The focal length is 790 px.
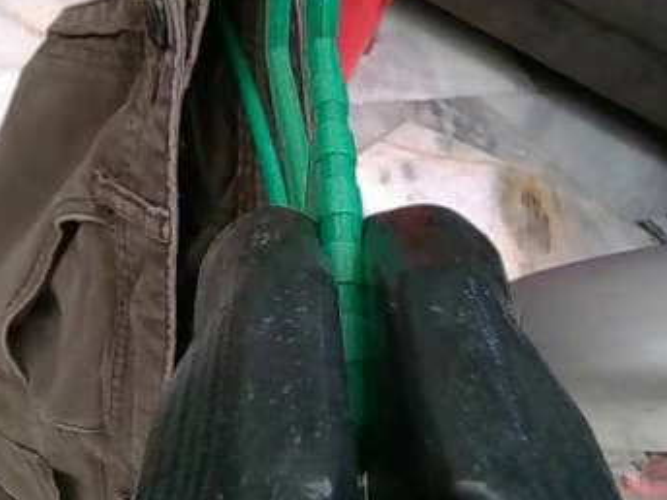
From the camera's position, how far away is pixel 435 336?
67 mm

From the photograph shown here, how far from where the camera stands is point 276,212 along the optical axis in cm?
8.4

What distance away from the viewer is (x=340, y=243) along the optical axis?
0.087 meters

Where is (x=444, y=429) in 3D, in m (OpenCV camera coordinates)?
(0.008, 0.014, 0.061)

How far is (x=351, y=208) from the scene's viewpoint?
90 millimetres

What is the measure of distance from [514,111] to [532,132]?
49 millimetres

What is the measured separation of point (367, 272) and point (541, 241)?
118.9cm

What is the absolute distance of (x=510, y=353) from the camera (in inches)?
2.60

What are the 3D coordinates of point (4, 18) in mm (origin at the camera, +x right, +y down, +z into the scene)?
(-475, -335, 1071)

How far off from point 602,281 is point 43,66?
254mm

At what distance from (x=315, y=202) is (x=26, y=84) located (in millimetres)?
274

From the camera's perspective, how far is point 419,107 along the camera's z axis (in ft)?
4.241

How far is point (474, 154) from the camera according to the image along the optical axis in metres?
1.275

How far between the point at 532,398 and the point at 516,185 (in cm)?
124.6

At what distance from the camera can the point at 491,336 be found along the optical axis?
0.067 metres

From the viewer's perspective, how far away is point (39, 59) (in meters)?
0.318

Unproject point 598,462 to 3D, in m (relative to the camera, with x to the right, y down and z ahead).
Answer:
(0.020, 0.016, 0.064)

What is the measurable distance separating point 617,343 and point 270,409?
0.965 ft
